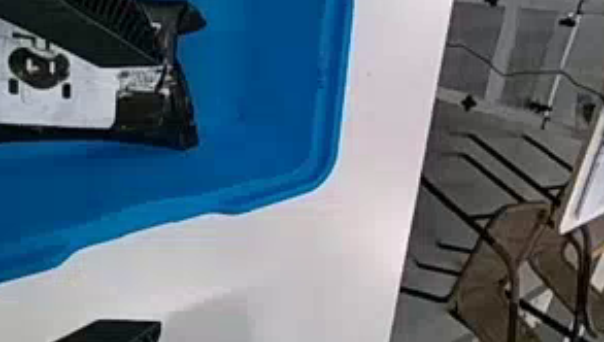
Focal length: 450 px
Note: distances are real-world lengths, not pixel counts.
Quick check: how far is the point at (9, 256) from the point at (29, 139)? 2.4 inches.
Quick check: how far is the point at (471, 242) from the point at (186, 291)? 85.2 inches.
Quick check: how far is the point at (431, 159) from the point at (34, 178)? 66.6 inches.
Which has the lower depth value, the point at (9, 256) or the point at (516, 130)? The point at (9, 256).
